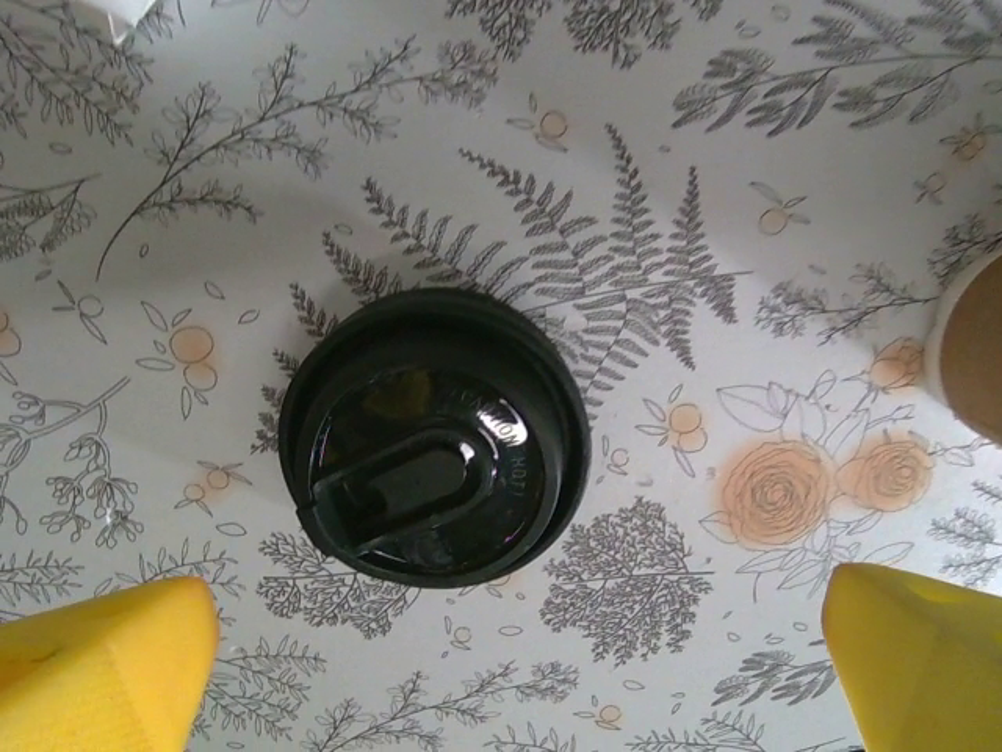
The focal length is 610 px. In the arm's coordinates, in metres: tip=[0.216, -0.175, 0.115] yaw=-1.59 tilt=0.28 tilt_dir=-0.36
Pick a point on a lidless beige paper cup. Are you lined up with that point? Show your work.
Lidless beige paper cup: pixel (965, 340)
Going straight down, the gripper lands at: (491, 459)
Error right in the picture ≈ 0.144 m
Error up in the picture ≈ 0.026 m
Picture right, in the arm's axes = (cos(yaw), sin(yaw)) = (cos(-1.59), sin(-1.59)) = (-0.019, -1.000)
Picture up, in the arm's axes = (-sin(yaw), cos(yaw)) = (1.000, -0.019)
Move = error right · picture right + error up · picture up = 0.144 · (-0.019, -1.000) + 0.026 · (1.000, -0.019) = (0.023, -0.144) m
Target = tip + move = (0.216, -0.175) + (0.023, -0.144) = (0.239, -0.319) m
Length of the move = √(0.023² + (-0.144)²) = 0.146 m
Lined up (within 0.02 m)? 0.146 ≥ 0.02, so no
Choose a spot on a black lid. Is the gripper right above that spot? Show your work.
Black lid: pixel (432, 426)
Going straight down, the gripper lands at: (491, 459)
Error right in the picture ≈ -0.015 m
Error up in the picture ≈ 0.010 m
Picture right, in the arm's axes = (cos(yaw), sin(yaw)) = (cos(-1.59), sin(-1.59)) = (-0.019, -1.000)
Picture up, in the arm's axes = (-sin(yaw), cos(yaw)) = (1.000, -0.019)
Move = error right · picture right + error up · picture up = -0.015 · (-0.019, -1.000) + 0.010 · (1.000, -0.019) = (0.010, 0.015) m
Target = tip + move = (0.216, -0.175) + (0.010, 0.015) = (0.226, -0.160) m
Length of the move = √(0.010² + 0.015²) = 0.018 m
Lined up (within 0.02 m)? 0.018 < 0.02, so yes
